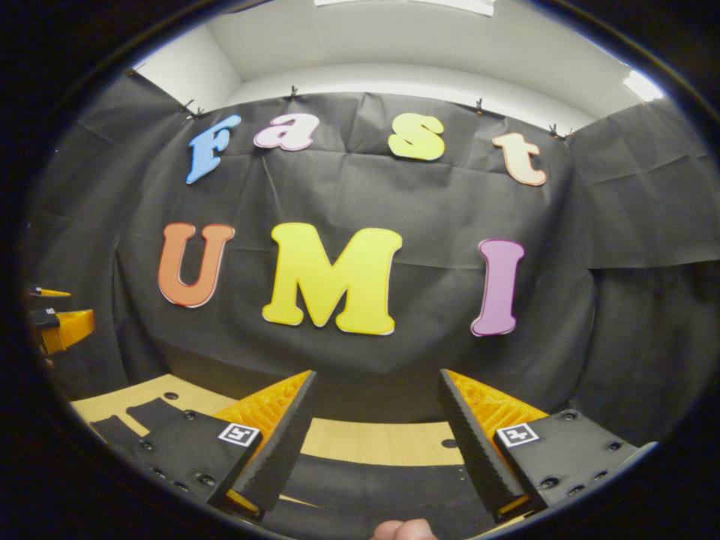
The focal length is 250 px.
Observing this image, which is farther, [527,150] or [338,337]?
[527,150]

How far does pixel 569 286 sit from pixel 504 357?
1.206 ft

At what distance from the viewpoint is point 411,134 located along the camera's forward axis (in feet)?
2.27

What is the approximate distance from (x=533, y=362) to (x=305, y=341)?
0.71 metres

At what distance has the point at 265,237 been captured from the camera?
23.98 inches

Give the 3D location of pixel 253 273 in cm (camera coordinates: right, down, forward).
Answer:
(-28.5, 0.8, 59.4)

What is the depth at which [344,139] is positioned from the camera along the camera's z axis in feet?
2.25

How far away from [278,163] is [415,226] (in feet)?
1.53

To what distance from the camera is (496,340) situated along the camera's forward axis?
585 millimetres

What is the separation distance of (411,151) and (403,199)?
219 mm

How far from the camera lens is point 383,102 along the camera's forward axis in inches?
28.30

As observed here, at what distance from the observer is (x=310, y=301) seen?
0.58 meters

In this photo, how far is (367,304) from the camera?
0.58 meters

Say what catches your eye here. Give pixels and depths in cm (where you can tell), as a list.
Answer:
- table (379,442): 48.9 cm
- dark jeans (379,487)

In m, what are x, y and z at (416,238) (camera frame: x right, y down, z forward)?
(0.148, -0.094, 0.615)

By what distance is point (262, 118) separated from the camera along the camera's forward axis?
25.58 inches

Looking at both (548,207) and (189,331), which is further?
(548,207)
